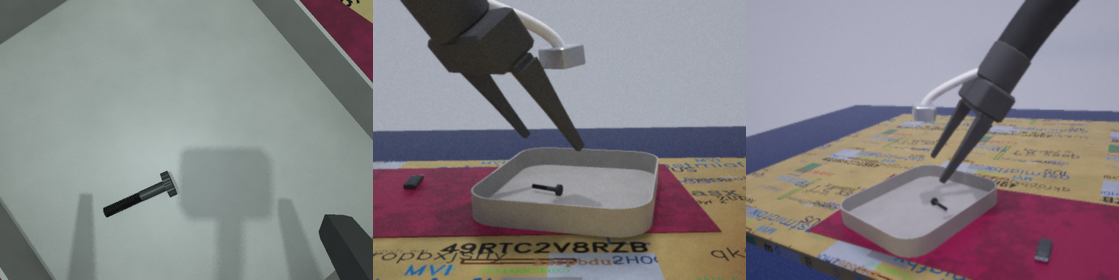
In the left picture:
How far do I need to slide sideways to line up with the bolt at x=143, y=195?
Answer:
For the bolt at x=143, y=195: 15 mm left.
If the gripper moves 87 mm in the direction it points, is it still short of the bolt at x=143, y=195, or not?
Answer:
no
